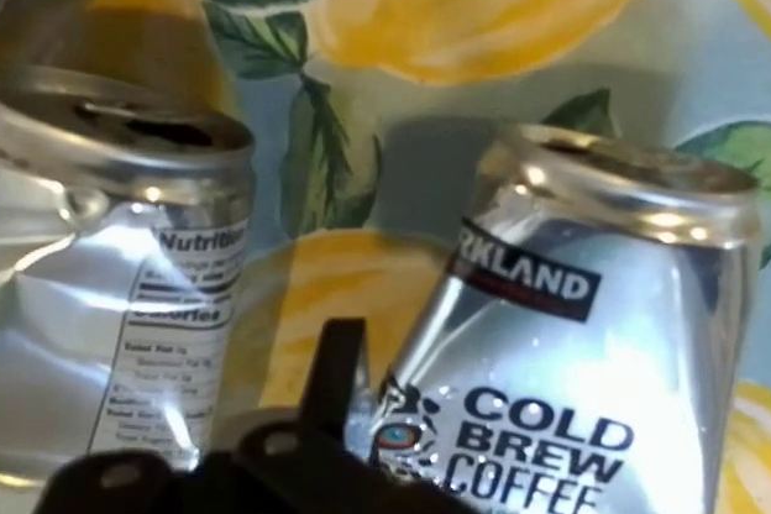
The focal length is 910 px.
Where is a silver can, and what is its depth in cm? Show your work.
Pixel: (554, 407)
Edge pixels: (421, 315), (735, 378)
Span in the image = sqrt((735 - 421)^2 + (378 - 315)^2) = 320 px
Real span: about 6.2 cm
Distance = focal length * real span / span in the image = 910 * 6.2 / 320 = 17.6 cm
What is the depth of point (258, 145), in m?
0.202
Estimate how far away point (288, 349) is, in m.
0.215
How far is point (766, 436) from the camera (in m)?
0.225
